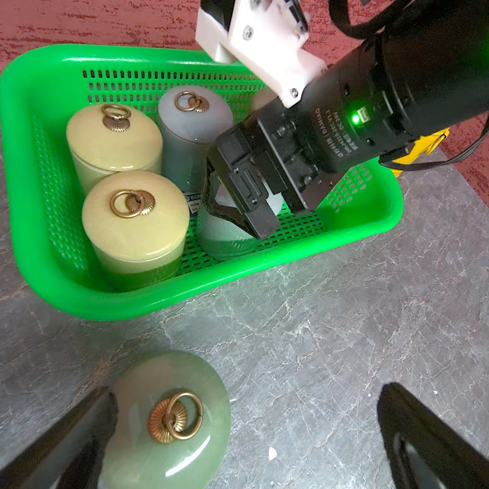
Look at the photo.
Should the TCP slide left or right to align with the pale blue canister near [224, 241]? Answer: My answer: left.
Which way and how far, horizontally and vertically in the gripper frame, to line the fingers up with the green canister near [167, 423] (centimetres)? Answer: Shift 4.5 centimetres left and 6.8 centimetres down.
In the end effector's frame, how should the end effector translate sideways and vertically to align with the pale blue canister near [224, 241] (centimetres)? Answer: It's 2.3 centimetres left and 3.7 centimetres down.
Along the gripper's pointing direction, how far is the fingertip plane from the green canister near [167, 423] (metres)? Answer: 0.034 metres from the fingertips.
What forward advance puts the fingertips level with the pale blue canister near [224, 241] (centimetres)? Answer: Roughly 18.8 centimetres.
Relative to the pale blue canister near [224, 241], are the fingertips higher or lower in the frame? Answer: The fingertips are lower in the frame.
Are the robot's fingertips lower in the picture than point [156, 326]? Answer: Yes.
